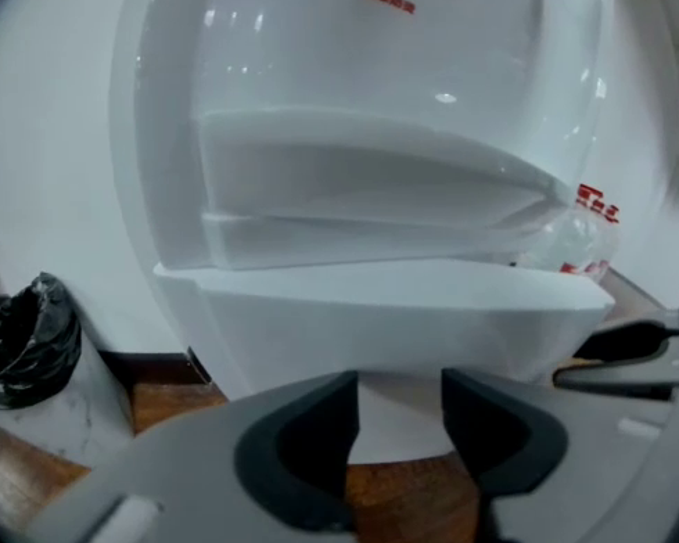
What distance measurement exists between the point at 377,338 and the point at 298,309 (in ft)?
0.124

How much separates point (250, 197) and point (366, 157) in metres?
0.040

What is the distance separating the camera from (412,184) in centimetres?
6.4

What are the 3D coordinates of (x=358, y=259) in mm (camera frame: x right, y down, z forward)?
(9, -5, 96)

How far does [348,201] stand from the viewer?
0.069 m

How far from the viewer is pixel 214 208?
0.276 ft

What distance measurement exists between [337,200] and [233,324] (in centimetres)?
7.6

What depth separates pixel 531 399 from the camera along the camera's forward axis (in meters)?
0.044

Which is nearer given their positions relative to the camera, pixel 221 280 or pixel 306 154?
pixel 306 154

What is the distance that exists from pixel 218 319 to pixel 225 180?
0.206 ft

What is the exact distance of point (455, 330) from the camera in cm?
8.7

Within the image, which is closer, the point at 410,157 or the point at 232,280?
the point at 410,157

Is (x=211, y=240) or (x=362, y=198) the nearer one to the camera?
(x=362, y=198)

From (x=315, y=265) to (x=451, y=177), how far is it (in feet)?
0.219

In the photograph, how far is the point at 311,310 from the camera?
88mm

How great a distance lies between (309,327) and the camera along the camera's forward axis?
9.3 cm

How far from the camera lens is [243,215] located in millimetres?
84

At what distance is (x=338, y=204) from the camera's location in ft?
0.228

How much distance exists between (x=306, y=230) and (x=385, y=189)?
0.034 m

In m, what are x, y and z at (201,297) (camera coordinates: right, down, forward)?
(-0.064, 0.012, 0.092)

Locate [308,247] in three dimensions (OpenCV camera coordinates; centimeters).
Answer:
(-1.3, -1.0, 8.7)
